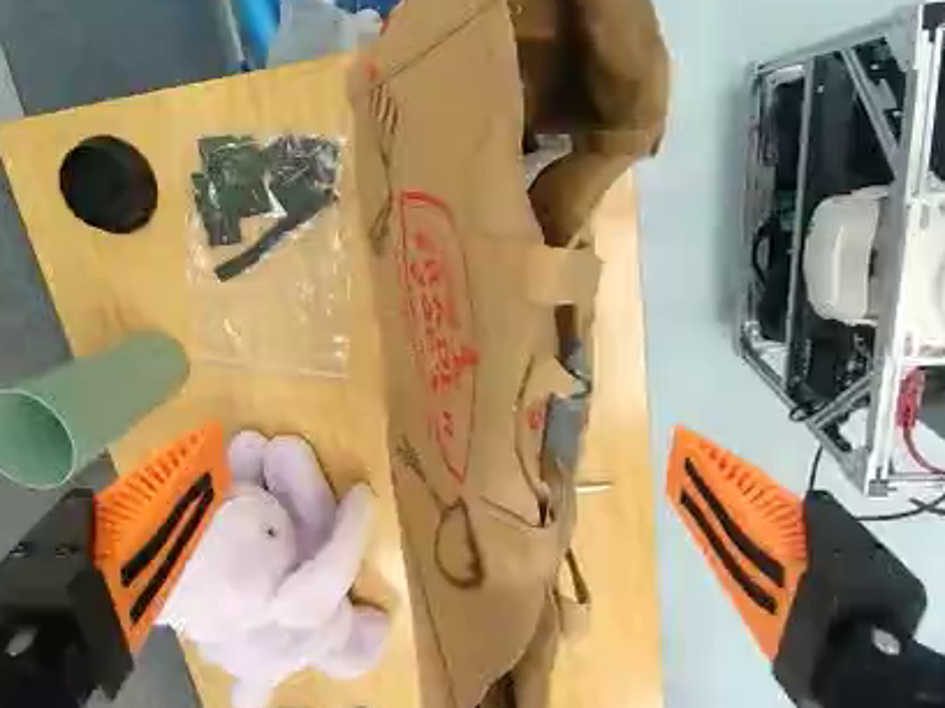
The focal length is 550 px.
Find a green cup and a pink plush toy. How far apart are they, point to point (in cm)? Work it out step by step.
Green cup: at (59, 410), depth ≈ 42.1 cm
Pink plush toy: at (258, 600), depth ≈ 46.0 cm
Gap across the image ≈ 21.6 cm
Depth gap = 46.0 - 42.1 = 3.9 cm
Straight-line distance = √(gap across the image² + depth gap²) = √(21.6² + 3.9²) = 21.9 cm
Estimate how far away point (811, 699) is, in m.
0.112
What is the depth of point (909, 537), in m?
1.232
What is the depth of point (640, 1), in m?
0.176
